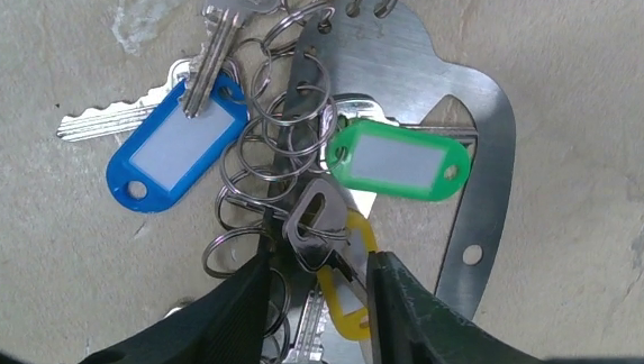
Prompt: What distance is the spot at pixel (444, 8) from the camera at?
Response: 14.7cm

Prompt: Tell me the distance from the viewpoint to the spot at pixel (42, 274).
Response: 15.1cm

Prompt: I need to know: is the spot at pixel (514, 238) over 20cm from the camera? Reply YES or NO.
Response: NO

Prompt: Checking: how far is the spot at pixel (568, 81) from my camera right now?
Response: 15.8cm

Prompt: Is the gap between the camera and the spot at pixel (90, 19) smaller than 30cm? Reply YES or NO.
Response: YES

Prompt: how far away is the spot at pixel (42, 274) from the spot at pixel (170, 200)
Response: 4.5cm

